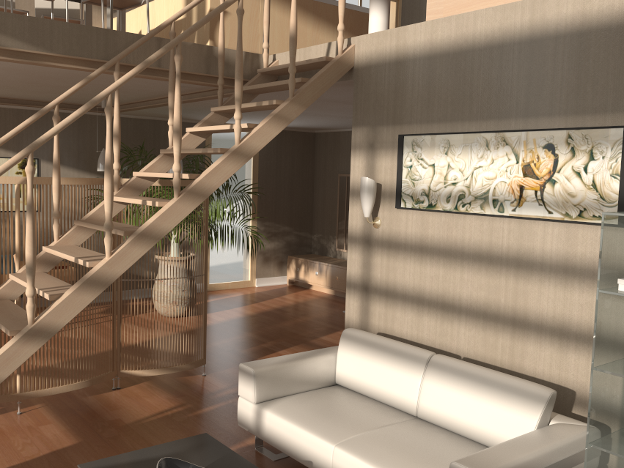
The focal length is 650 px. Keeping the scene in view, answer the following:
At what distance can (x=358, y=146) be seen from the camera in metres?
4.63

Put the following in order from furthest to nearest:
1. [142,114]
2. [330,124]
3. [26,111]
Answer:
[330,124]
[142,114]
[26,111]

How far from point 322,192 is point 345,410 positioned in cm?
672

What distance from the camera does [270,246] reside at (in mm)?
9908

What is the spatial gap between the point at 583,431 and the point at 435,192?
1649mm

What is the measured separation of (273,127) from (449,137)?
3.70 ft

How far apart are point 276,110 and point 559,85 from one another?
1.76m

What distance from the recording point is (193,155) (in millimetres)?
8134

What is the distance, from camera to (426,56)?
412 centimetres

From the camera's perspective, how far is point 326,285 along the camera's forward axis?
365 inches

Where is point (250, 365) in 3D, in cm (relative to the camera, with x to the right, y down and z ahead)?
(-36, 78, 385)

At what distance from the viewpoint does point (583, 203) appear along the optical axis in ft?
10.9

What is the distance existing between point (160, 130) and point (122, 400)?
15.3 ft

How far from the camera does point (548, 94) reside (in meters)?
3.47

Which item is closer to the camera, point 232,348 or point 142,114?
point 232,348

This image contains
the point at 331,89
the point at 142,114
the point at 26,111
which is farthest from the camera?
the point at 142,114

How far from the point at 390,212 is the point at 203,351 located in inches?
82.4

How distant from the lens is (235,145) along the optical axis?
4121 mm

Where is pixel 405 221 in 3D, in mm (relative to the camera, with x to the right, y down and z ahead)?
(615, -83, 4308)

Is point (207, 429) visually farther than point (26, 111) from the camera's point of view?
No

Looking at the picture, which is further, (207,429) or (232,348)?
(232,348)

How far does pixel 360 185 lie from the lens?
14.5 ft

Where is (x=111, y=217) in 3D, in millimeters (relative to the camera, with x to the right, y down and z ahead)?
(-1130, -91, 3636)
